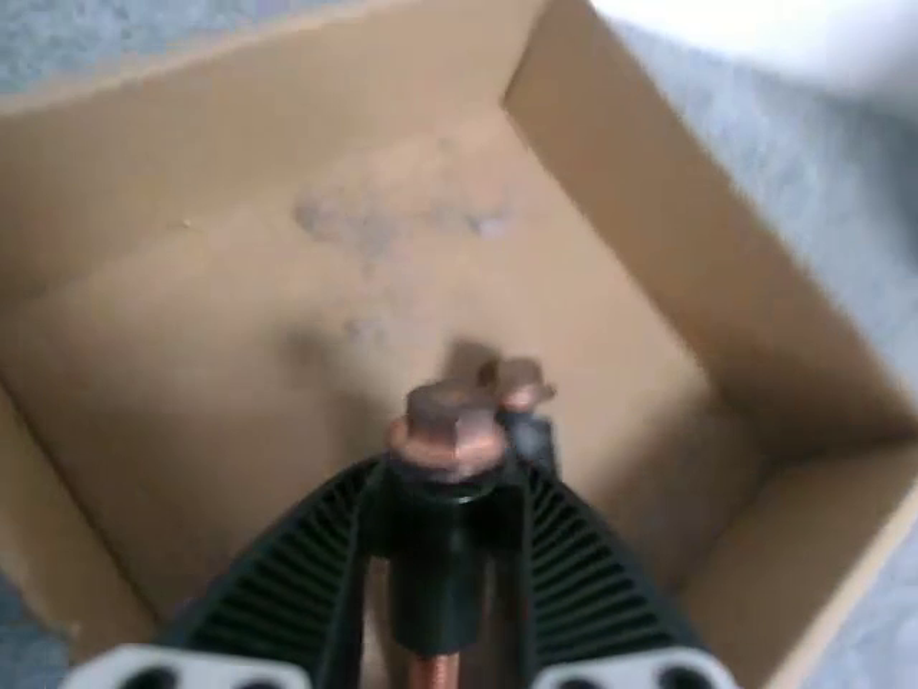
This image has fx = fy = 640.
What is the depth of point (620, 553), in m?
0.10
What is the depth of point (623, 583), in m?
0.09
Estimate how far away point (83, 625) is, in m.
0.09
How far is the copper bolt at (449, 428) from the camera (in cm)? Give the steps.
True size ≈ 1.9 cm
Endpoints: (408, 408), (503, 455)
Size in the image = √((503 - 408)² + (455 - 408)²) = 106 px
Depth = focal length × true size / size in the image = 640 × 1.9 / 106 = 11.5 cm
